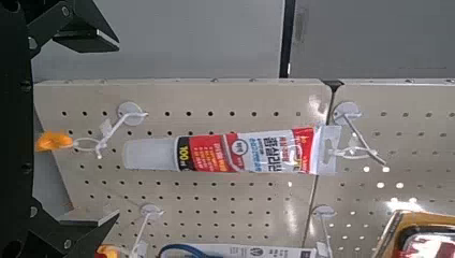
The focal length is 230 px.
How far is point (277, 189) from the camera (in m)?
0.36
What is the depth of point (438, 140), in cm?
31.7
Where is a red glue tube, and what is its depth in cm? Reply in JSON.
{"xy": [287, 151], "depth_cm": 21.9}
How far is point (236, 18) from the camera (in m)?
0.28
